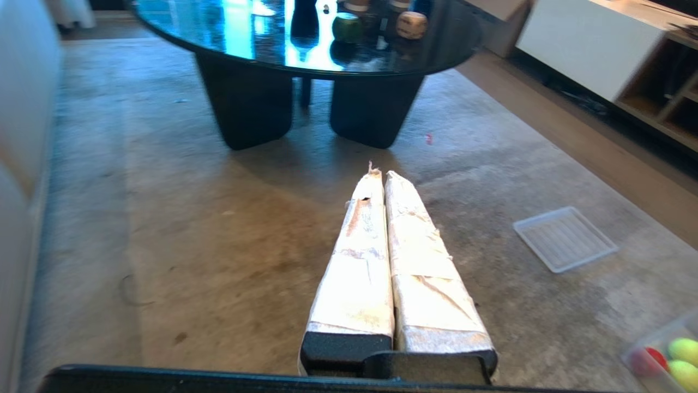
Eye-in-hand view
The camera sees the surface at (100,126) at a depth of 1.1 m.
The camera sees the surface at (549,164) at a depth of 1.3 m.
The camera sees the surface at (513,259) at a depth of 1.0 m.
The camera sees the surface at (567,93) at a depth of 1.8 m.
The camera sees the surface at (593,273) at a depth of 1.0 m.
The camera sees the surface at (679,213) at a depth of 1.2 m.
